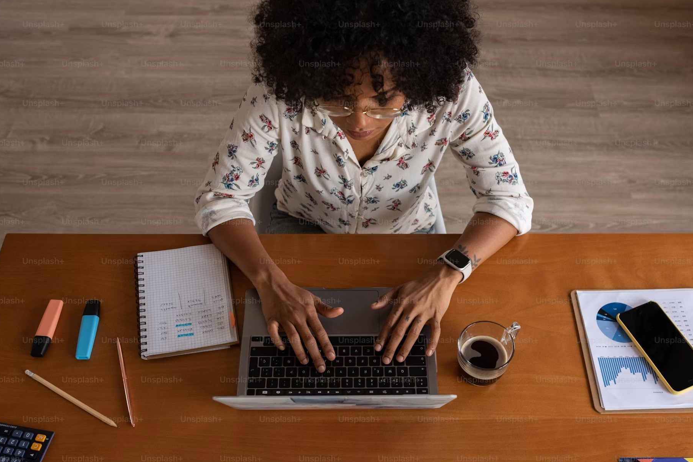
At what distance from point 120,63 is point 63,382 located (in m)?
2.20

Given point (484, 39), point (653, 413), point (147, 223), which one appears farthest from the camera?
point (484, 39)

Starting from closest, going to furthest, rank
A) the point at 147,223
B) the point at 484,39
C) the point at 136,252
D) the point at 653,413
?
the point at 653,413
the point at 136,252
the point at 147,223
the point at 484,39

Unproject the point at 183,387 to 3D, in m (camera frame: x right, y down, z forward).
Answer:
(-0.32, 0.31, 1.11)

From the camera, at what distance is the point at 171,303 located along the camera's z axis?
1.21 metres

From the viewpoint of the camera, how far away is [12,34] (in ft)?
9.90

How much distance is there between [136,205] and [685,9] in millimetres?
3011

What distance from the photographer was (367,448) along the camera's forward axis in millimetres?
1021

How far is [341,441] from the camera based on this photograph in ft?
3.38

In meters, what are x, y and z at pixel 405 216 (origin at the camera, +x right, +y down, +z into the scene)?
(0.17, -0.04, 1.62)

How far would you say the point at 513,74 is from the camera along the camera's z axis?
2819 millimetres

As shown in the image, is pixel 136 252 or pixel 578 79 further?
pixel 578 79

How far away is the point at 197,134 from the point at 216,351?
1718 mm

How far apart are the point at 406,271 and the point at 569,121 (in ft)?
5.89

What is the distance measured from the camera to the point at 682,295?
120cm

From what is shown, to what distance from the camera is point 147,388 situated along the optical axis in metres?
1.11

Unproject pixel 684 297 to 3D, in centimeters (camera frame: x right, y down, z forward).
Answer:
(73, 14, 120)

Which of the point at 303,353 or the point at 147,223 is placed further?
the point at 147,223

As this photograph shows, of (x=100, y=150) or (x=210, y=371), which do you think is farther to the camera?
(x=100, y=150)

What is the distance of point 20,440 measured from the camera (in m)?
1.04

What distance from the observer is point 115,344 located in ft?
3.84

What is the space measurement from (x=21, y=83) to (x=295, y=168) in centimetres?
211

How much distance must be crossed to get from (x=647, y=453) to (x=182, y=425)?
2.81 feet
